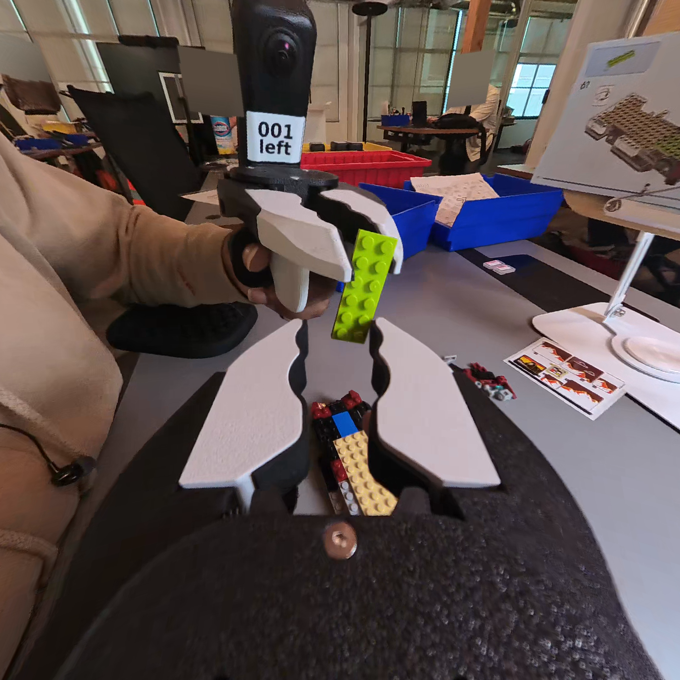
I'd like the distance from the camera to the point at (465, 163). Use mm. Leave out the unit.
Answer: 3243
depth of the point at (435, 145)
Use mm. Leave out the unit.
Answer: 4014
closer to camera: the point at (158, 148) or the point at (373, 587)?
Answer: point at (373, 587)
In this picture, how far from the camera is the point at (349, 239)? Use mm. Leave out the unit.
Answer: 154
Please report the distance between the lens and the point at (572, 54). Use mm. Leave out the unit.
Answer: 3507
